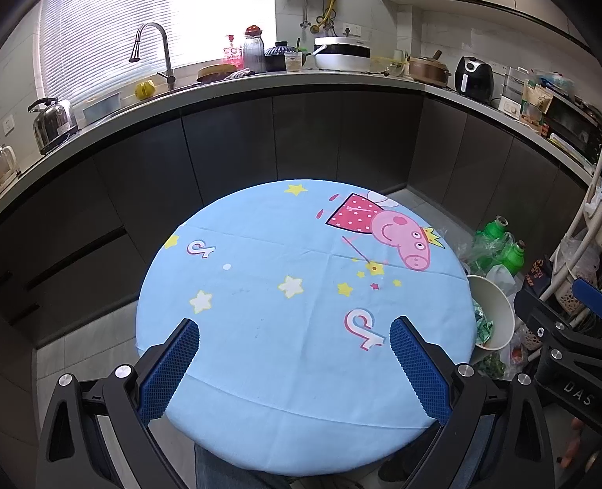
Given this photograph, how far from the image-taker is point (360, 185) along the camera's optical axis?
135.1 cm

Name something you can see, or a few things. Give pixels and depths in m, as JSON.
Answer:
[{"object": "table", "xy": [263, 384], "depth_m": 0.242}]

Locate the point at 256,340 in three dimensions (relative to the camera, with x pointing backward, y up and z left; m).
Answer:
(-0.286, -0.122, 0.056)

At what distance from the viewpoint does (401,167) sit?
145.8 cm

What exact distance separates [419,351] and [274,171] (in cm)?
98.8

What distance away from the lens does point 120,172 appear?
2.057 ft

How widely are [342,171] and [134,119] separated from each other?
3.239 feet

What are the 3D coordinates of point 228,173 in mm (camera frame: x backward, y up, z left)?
(-881, 278, 282)

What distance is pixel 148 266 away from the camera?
35.50 inches

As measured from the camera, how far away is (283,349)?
277mm

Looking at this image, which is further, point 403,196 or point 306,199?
point 403,196

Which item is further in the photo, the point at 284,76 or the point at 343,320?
the point at 284,76

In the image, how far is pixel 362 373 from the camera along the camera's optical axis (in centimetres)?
25.1

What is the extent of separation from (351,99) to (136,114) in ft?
2.92

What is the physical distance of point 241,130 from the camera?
0.80 m

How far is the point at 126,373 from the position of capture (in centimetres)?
5.8

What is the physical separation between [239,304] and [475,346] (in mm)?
441

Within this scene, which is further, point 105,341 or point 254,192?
point 105,341
